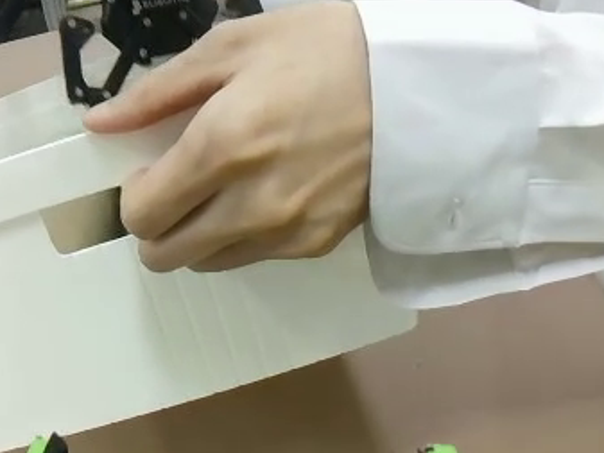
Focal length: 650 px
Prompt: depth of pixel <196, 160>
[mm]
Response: Somewhere near 220 millimeters.

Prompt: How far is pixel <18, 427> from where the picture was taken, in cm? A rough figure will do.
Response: Roughly 33 centimeters.

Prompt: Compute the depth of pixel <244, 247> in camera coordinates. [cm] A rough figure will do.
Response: Around 25 centimeters.

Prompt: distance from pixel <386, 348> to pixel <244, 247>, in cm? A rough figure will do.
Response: roughly 30 centimeters

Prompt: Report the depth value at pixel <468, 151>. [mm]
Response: Looks like 233 millimeters.

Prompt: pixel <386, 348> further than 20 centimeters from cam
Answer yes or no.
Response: Yes.

